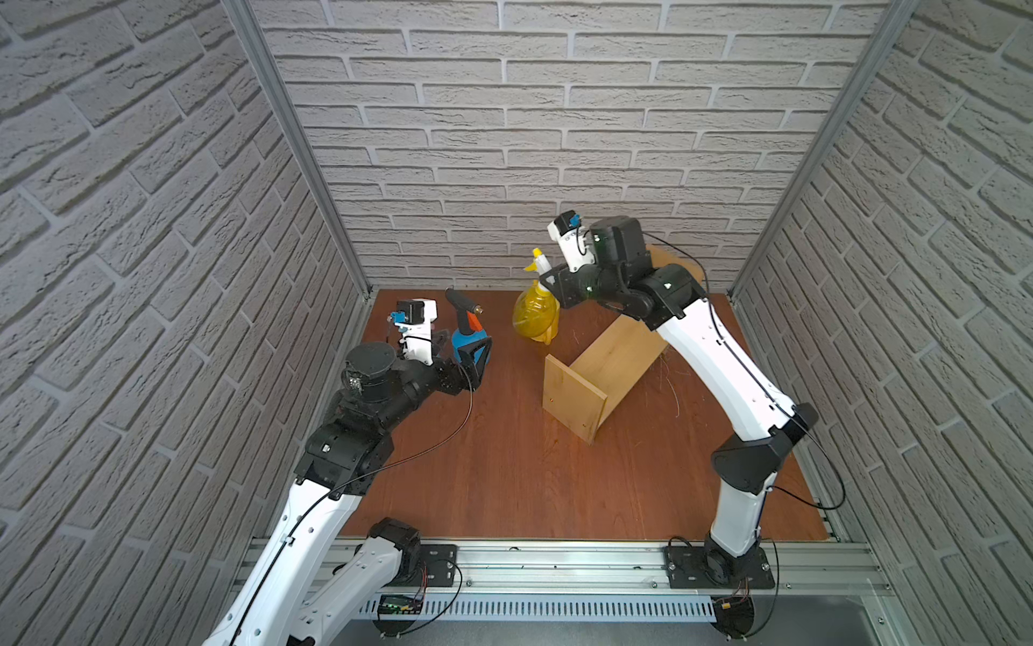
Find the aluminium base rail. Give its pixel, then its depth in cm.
(516, 570), 77.4 cm
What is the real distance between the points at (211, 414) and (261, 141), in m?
0.54
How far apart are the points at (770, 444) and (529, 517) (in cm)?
53.5
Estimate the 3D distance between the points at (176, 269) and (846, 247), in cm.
124.1
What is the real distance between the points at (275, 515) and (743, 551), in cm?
93.4
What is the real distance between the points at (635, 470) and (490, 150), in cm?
81.5
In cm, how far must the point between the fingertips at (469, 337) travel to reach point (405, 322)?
13.8
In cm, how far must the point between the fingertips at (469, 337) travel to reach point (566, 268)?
19.4
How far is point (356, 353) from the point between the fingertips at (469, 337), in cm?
21.0
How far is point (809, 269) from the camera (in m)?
0.95
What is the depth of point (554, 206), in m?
1.04
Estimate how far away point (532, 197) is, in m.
1.02
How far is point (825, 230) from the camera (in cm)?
90.3
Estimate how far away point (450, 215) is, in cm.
106.0
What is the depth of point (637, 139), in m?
0.90
